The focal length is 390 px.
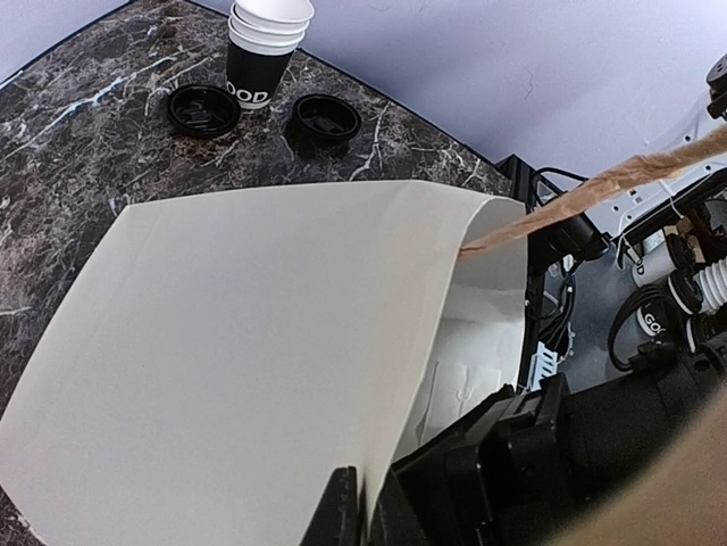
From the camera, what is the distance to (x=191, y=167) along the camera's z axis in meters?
0.387

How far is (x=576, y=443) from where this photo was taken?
103 millimetres

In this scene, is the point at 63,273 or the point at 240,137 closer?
the point at 63,273

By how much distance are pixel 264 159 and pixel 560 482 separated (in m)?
0.420

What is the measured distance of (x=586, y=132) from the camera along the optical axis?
21.43 inches

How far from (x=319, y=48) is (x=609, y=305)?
0.671 metres

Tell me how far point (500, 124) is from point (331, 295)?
590 millimetres

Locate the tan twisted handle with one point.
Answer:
(591, 182)

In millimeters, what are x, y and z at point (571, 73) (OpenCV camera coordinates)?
(335, -309, 479)

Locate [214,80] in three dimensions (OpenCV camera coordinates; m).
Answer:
(-0.186, -0.259, 0.453)

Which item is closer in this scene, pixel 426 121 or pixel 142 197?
pixel 142 197

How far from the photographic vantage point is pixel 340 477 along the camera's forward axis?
3.29 inches

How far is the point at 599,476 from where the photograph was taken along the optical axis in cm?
9.3

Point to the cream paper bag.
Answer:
(250, 364)

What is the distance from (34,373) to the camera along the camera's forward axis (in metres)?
0.230

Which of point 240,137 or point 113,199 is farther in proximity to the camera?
point 240,137

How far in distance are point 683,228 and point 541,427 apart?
2.520 ft

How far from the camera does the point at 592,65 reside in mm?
454

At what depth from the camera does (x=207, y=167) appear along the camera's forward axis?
39.4cm
